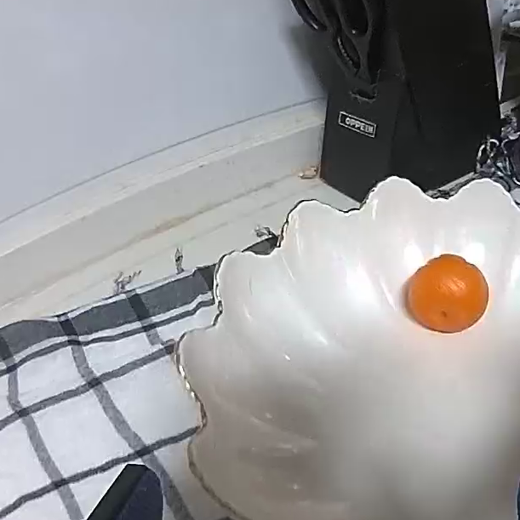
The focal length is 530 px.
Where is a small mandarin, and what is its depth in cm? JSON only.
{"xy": [447, 292], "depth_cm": 30.7}
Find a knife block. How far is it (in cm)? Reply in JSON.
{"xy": [423, 122], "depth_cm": 39.1}
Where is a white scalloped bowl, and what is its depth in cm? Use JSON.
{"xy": [371, 442], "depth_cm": 27.2}
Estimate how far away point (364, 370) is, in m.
0.305
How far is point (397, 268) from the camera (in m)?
0.330
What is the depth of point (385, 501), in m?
0.247
